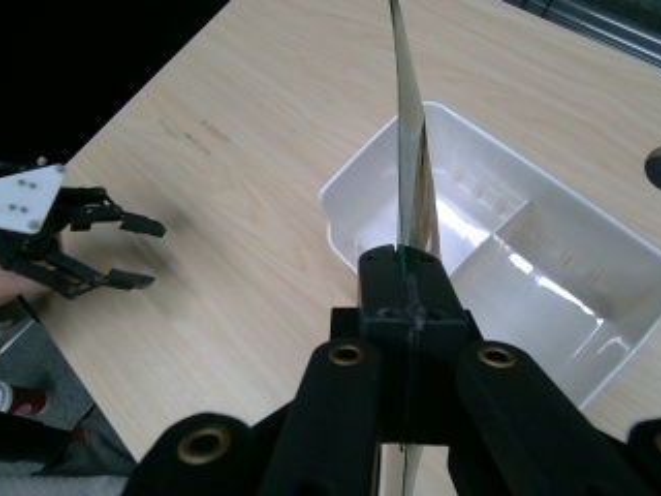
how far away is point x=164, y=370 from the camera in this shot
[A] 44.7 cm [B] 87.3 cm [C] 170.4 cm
[A] 44.7 cm
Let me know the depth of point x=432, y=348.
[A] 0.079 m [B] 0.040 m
[A] 0.079 m
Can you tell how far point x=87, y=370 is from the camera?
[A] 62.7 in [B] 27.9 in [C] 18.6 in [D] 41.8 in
[C] 18.6 in
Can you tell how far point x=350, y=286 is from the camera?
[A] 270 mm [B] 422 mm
[B] 422 mm
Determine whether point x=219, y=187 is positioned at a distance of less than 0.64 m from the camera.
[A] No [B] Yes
[B] Yes
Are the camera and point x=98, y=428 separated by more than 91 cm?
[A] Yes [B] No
[B] No
